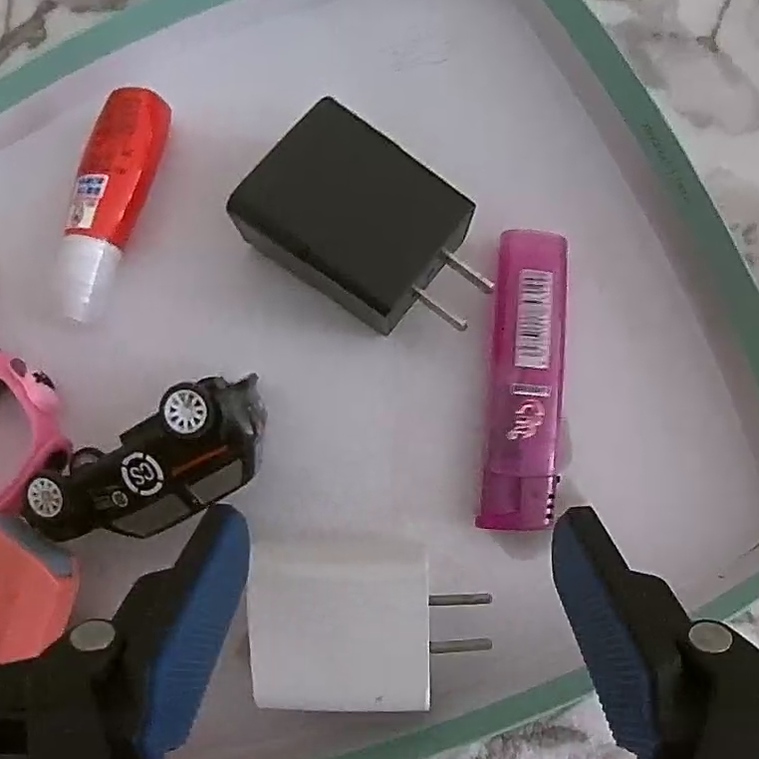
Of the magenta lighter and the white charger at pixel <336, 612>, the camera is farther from the magenta lighter.
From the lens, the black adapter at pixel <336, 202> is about 14.7 centimetres away.
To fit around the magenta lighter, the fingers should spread 1.9 centimetres.
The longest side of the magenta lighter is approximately 7.9 centimetres.
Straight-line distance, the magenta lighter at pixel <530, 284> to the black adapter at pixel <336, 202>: 5.5 centimetres.
